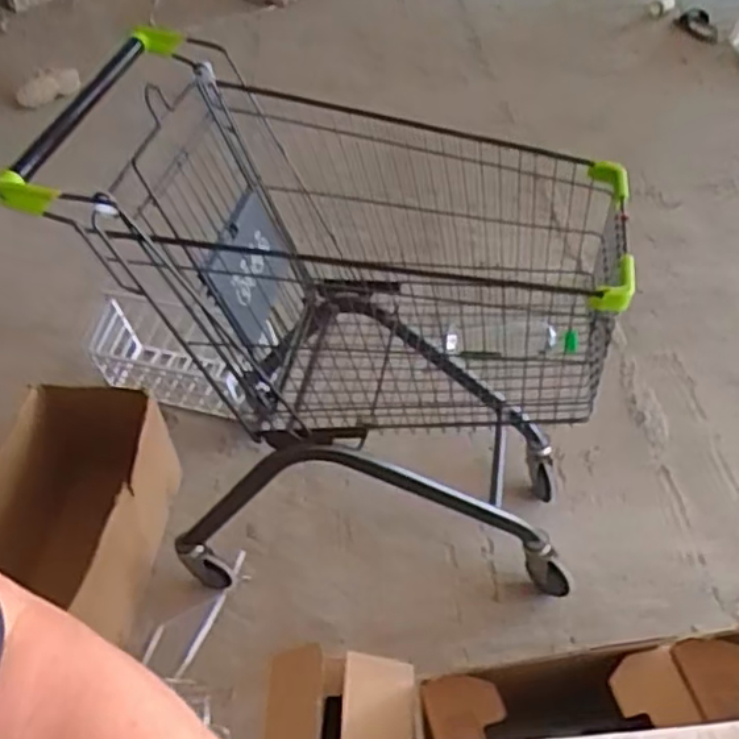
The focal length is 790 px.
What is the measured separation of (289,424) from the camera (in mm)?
1224

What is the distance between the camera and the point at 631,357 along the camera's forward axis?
1851 mm

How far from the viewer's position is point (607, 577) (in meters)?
1.473

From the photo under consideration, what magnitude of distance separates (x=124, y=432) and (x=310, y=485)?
0.413 m

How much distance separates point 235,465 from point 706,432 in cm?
103.7

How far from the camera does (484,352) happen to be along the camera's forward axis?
4.066 ft

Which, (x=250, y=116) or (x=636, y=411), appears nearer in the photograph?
(x=250, y=116)

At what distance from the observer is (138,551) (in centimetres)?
155.7

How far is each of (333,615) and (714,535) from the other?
0.758m

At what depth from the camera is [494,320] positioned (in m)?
1.245

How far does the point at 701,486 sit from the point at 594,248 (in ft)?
2.185

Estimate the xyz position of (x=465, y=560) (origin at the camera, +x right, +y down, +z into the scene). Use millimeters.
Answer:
(188, 374, 1548)

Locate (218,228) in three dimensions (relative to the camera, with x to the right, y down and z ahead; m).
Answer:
(-0.235, -0.219, 1.216)

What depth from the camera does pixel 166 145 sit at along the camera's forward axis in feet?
3.756

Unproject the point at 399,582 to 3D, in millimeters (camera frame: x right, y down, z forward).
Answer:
(58, 409, 1515)

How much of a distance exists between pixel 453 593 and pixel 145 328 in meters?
1.094

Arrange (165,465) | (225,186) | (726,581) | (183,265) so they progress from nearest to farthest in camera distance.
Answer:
(183,265), (225,186), (726,581), (165,465)

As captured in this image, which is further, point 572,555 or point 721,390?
point 721,390

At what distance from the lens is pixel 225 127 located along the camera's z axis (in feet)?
4.294

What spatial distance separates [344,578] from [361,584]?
36 mm

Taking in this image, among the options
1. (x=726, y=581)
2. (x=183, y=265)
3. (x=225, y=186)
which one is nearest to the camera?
(x=183, y=265)

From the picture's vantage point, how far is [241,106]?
1.304 meters

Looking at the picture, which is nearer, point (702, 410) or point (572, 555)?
point (572, 555)
